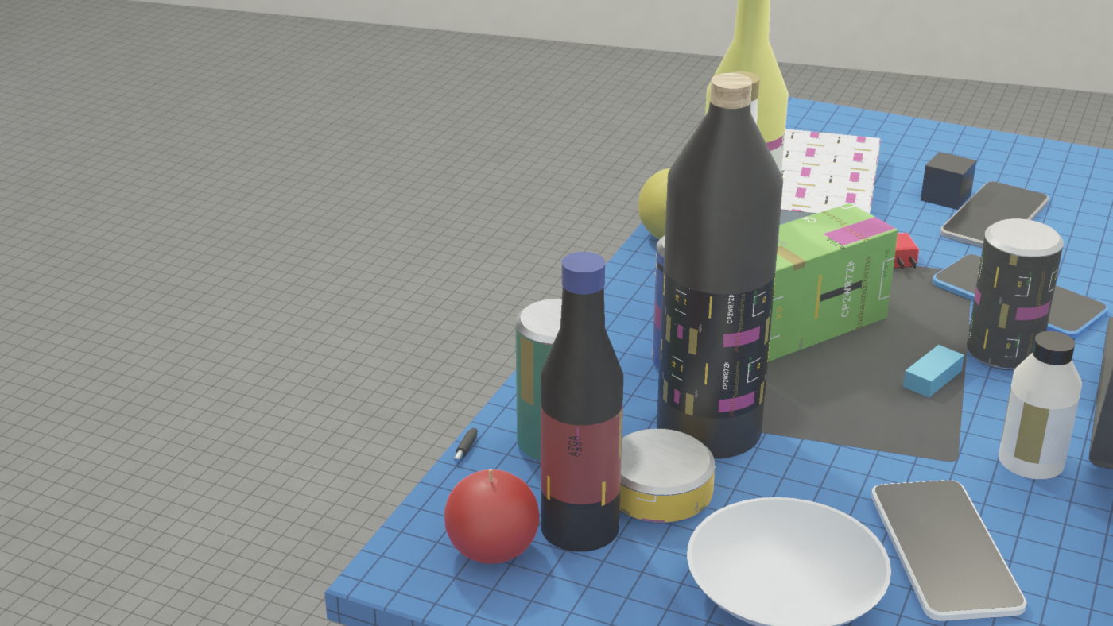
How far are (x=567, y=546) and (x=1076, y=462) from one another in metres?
0.430

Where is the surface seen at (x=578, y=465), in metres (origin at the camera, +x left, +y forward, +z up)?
(-0.016, 1.101, -0.110)

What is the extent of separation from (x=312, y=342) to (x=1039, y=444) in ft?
5.256

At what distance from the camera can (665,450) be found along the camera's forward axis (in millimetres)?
1194

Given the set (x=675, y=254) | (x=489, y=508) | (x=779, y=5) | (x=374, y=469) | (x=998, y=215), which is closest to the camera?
(x=489, y=508)

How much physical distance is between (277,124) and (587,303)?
2.454m

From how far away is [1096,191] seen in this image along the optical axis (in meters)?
1.672

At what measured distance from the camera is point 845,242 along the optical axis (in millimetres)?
1365

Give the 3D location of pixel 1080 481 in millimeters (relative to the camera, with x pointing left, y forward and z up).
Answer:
(-418, 1218, -135)

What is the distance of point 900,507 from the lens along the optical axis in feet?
3.859

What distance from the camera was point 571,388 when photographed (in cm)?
107.1

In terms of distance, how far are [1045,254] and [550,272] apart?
5.152 feet

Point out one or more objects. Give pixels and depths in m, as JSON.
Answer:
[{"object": "can", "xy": [1013, 291], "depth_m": 1.315}, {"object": "phone", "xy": [947, 551], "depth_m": 1.130}]

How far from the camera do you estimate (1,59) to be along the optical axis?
146.15 inches

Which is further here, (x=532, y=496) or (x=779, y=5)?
(x=779, y=5)

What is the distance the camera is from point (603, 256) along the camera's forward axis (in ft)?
9.386

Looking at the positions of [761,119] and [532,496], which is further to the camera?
[761,119]

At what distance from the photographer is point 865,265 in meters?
1.384
